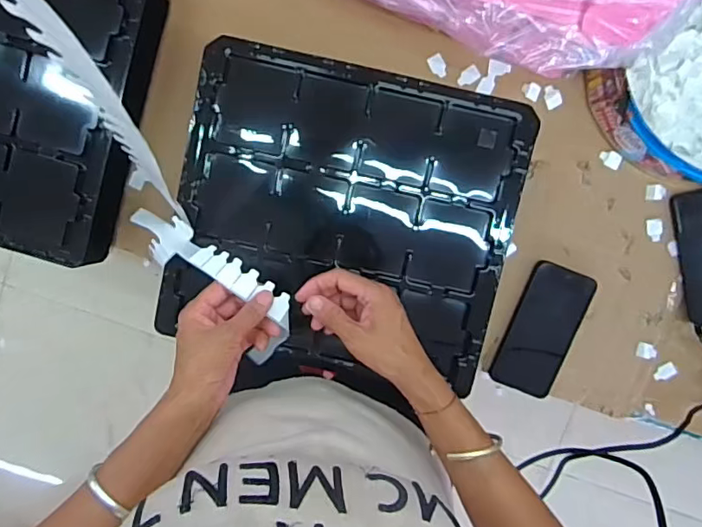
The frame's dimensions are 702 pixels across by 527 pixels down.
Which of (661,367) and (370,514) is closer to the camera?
(370,514)

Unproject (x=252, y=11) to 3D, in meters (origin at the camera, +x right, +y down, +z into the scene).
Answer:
(-0.119, -0.301, 0.632)

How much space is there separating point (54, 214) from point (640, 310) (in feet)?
2.355

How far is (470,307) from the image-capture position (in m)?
0.613

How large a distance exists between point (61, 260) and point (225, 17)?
1.133ft

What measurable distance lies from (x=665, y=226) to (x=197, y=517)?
63.8 cm

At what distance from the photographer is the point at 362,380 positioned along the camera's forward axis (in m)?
0.608

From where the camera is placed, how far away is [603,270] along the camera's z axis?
27.18 inches

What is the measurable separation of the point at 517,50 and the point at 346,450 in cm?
41.1

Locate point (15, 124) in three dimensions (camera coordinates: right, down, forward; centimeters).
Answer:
(-37.3, -15.4, 57.4)

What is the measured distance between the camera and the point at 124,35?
574 mm

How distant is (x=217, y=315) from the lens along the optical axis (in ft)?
1.724

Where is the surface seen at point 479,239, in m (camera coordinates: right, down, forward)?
(0.144, -0.027, 0.611)

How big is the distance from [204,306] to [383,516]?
27.3 centimetres

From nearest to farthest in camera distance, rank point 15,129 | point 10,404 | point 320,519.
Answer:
point 320,519 → point 15,129 → point 10,404

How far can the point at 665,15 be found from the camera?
49.5cm

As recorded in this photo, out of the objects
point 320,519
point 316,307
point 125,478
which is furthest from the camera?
point 316,307

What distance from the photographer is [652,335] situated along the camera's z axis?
697 millimetres

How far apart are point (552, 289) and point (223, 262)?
414 mm

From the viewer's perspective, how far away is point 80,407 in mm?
1453

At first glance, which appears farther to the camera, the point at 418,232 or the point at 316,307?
the point at 418,232

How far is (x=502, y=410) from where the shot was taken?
148.3 cm

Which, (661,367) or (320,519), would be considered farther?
(661,367)
